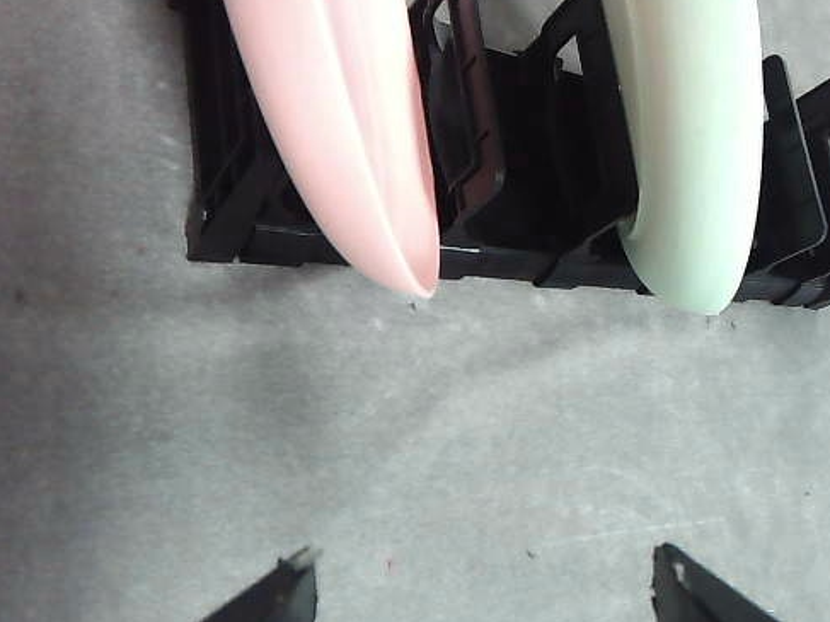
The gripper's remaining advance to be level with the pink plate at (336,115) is 8.2 centimeters.
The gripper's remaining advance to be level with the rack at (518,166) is 27.5 centimeters.
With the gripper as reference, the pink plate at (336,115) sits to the left.
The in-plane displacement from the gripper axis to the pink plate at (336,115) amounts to 3.5 centimeters to the left and 6.7 centimeters up.
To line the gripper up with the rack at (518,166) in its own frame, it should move 1.4 centimeters to the right and 4.0 centimeters up.
